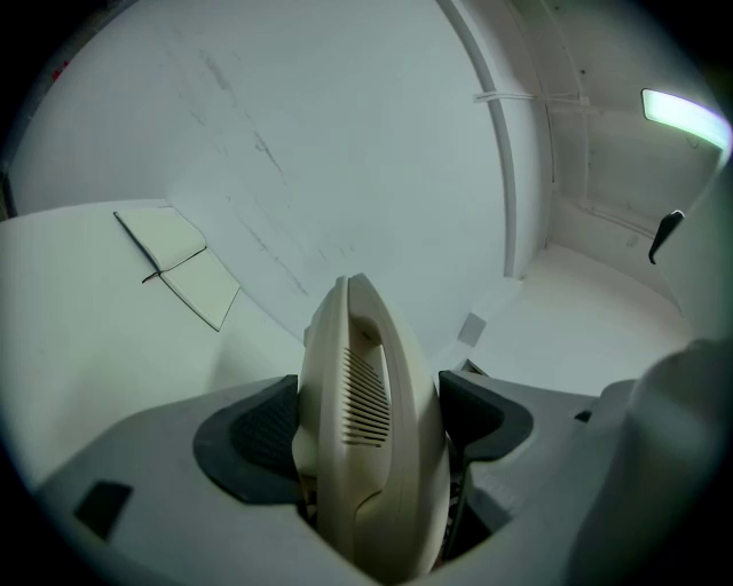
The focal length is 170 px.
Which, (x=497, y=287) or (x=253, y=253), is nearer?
(x=253, y=253)

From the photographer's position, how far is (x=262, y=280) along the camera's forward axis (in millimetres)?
476

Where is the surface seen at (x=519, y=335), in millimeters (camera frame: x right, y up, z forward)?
(1118, -332, 1019)

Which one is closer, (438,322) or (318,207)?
(318,207)

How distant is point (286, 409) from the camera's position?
6.8cm

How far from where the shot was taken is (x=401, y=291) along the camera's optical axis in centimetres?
75.0

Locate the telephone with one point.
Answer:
[368,425]

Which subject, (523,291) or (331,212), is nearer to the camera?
(331,212)

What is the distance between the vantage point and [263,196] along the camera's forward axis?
0.389 metres

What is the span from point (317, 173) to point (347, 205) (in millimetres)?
130

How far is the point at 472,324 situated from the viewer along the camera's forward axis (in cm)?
113.0

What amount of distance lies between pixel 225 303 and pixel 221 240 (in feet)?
0.614

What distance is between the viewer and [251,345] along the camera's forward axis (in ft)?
1.148

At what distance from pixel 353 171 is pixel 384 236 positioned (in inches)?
9.53

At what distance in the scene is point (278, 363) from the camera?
40.7 centimetres

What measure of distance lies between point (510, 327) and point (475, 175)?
109.3 centimetres

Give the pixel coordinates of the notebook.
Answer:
[184, 266]

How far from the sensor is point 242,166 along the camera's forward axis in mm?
331

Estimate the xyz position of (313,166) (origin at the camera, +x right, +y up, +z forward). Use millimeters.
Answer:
(-153, 350, 412)
